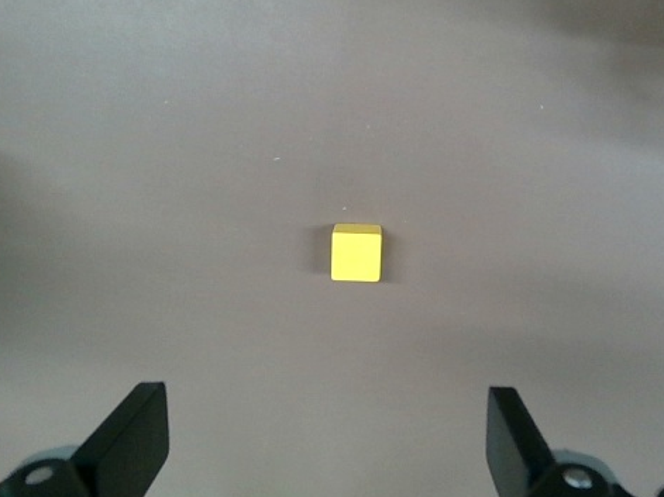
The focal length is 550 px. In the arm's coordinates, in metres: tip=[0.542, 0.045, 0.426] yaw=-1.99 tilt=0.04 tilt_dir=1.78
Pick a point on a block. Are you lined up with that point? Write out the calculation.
Block: pixel (355, 251)
Going straight down, the gripper lands at: (366, 202)
Gap right in the image ≈ -0.010 m
Gap up in the image ≈ -0.043 m
Image right, in the arm's axes = (cos(yaw), sin(yaw)) = (cos(-1.99), sin(-1.99)) = (-0.407, -0.913)
Image up, in the arm's axes = (-sin(yaw), cos(yaw)) = (0.913, -0.407)
Move = gap right · image right + gap up · image up = -0.010 · (-0.407, -0.913) + (-0.043) · (0.913, -0.407) = (-0.035, 0.027) m
New position = tip + move = (0.542, 0.045) + (-0.035, 0.027) = (0.507, 0.072) m
Length of the move = √((-0.035)² + 0.027²) = 0.044 m
Lined up (within 0.02 m)? 0.044 ≥ 0.02, so no
